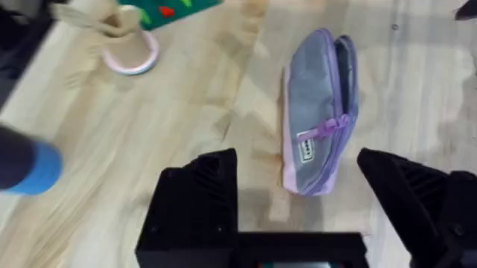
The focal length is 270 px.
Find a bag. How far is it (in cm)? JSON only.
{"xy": [317, 112], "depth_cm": 33.5}
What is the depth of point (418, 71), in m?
0.455
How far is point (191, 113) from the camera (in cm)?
40.8
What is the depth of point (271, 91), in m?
0.427
